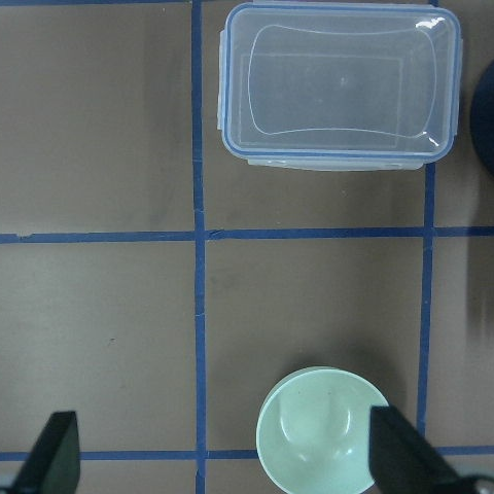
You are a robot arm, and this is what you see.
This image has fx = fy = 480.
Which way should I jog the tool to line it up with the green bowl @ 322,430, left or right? right
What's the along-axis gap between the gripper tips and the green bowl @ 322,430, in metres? 0.327 m
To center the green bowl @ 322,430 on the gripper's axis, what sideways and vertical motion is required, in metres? 0.132 m right, then 0.173 m down
